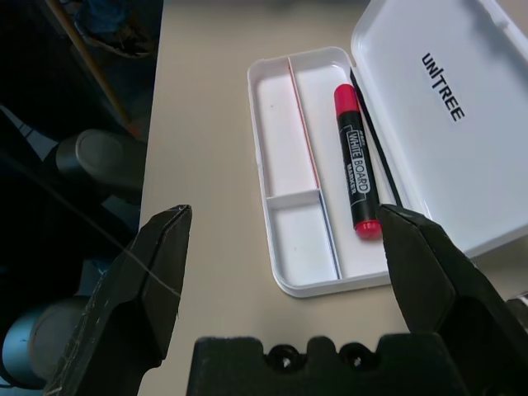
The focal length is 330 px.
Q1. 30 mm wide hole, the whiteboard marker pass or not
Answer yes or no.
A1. yes

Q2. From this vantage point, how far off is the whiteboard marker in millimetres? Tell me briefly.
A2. Approximately 214 mm.

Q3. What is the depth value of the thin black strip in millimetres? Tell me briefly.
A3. Estimated at 233 mm.

